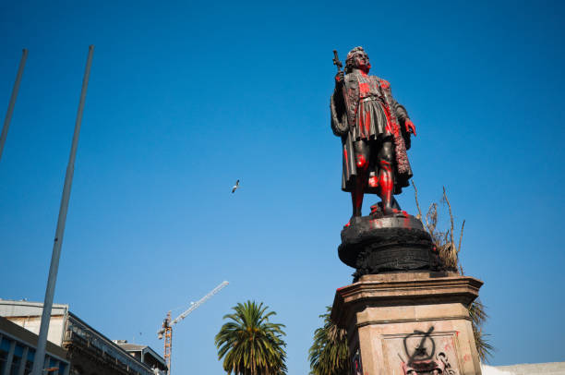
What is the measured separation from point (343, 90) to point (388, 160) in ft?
4.66

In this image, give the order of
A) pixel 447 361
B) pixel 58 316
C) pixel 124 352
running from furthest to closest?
pixel 124 352, pixel 58 316, pixel 447 361

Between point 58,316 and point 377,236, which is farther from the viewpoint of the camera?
point 58,316

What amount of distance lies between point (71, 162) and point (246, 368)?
2814 centimetres

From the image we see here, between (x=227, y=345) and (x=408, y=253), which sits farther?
(x=227, y=345)

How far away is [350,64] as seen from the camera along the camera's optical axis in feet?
26.8

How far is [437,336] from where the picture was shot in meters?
5.77

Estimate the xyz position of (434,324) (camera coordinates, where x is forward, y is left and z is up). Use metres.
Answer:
(5.85, -1.90, -1.71)

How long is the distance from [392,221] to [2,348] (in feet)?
91.3

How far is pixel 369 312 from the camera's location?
5.91 meters

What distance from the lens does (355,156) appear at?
7.29 meters

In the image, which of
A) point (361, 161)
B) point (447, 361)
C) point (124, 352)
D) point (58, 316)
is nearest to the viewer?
point (447, 361)

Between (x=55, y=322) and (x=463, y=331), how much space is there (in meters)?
36.3

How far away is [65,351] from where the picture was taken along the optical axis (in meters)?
34.4

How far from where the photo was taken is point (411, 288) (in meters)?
5.94

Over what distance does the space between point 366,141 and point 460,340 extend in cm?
316

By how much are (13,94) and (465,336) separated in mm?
13106

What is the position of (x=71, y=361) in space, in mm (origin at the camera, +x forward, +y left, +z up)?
(35344, 15927, -13139)

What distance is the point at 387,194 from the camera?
7.09 m

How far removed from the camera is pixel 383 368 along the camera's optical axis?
5574mm

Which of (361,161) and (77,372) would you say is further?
(77,372)

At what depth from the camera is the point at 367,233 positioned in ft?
21.7

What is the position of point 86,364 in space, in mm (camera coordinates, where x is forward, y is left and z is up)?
(38125, 15977, -14398)
